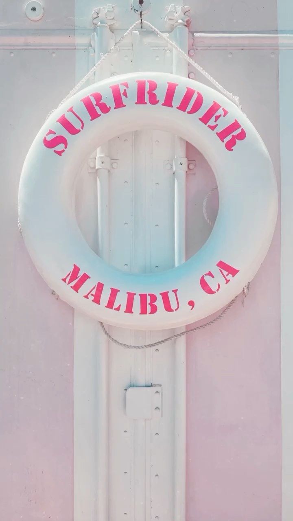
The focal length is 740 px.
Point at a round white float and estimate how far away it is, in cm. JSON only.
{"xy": [225, 237], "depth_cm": 211.1}
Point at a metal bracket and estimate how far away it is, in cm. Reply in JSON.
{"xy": [144, 403], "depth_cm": 218.3}
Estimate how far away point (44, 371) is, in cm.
222.3
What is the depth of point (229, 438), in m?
2.215
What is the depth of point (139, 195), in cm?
222.5
